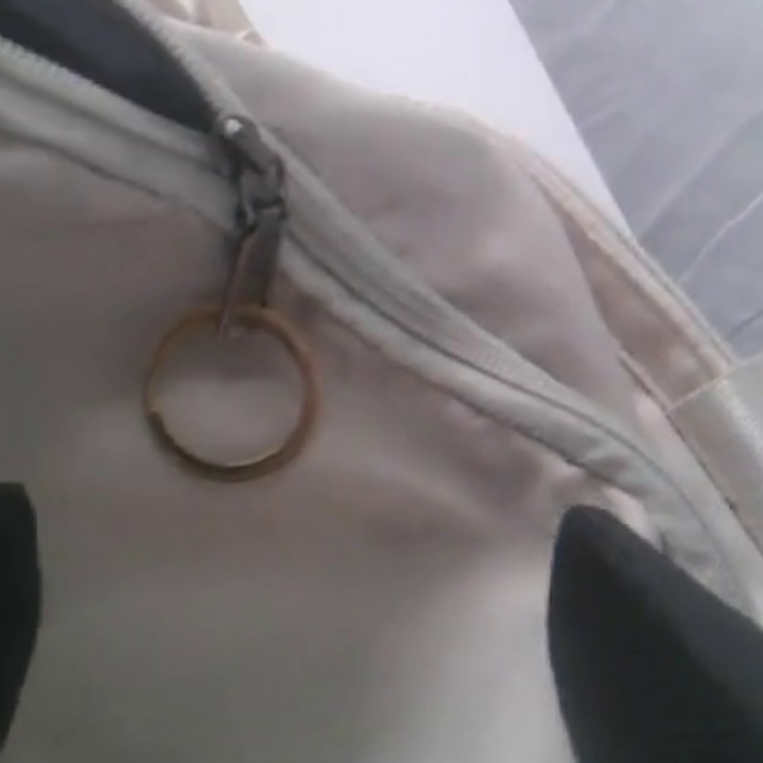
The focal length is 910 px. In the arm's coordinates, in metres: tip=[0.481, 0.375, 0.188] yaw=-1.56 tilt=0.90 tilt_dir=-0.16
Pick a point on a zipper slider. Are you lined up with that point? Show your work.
Zipper slider: at (247, 167)
Where the gripper would land if it went straight down: (249, 617)
Offset right in the picture ≈ -0.011 m
Offset up in the picture ≈ 0.056 m
Picture right, in the arm's axes = (cos(yaw), sin(yaw)) = (cos(-1.56), sin(-1.56)) = (0.011, -1.000)
Picture up, in the arm's axes = (-sin(yaw), cos(yaw)) = (1.000, 0.011)
Move = offset right * picture right + offset up * picture up = -0.011 * (0.011, -1.000) + 0.056 * (1.000, 0.011) = (0.056, 0.012) m
Goal = tip + move = (0.481, 0.375) + (0.056, 0.012) = (0.537, 0.387) m
Length of the move = sqrt(0.056^2 + 0.012^2) = 0.057 m
Lined up (within 0.02 m)? 0.057 >= 0.02, so no
